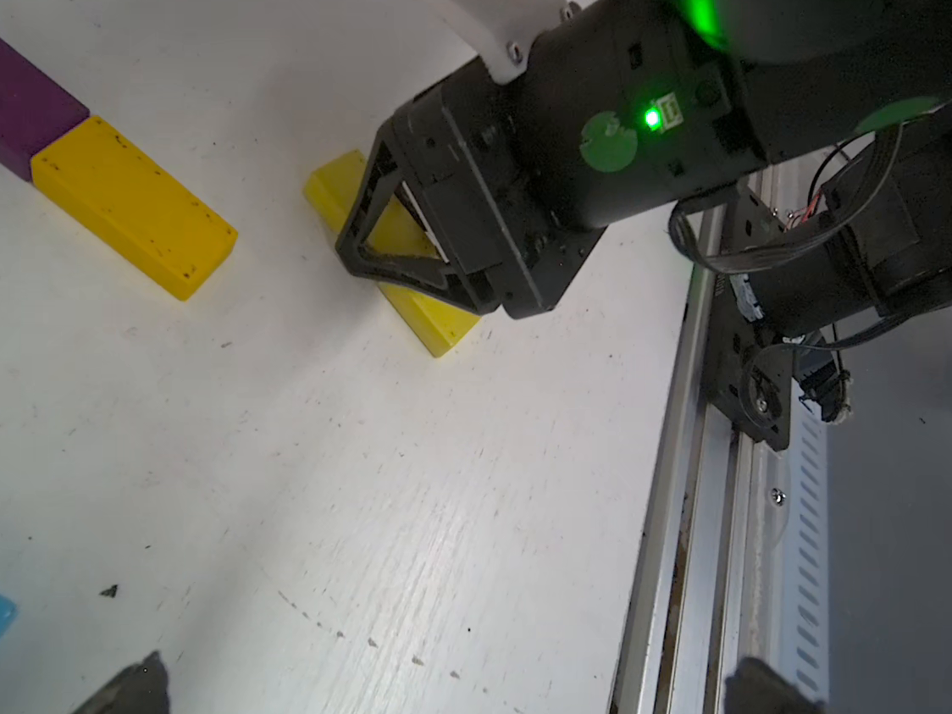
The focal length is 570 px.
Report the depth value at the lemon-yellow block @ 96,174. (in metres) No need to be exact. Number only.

0.19

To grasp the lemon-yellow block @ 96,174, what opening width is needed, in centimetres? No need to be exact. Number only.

3

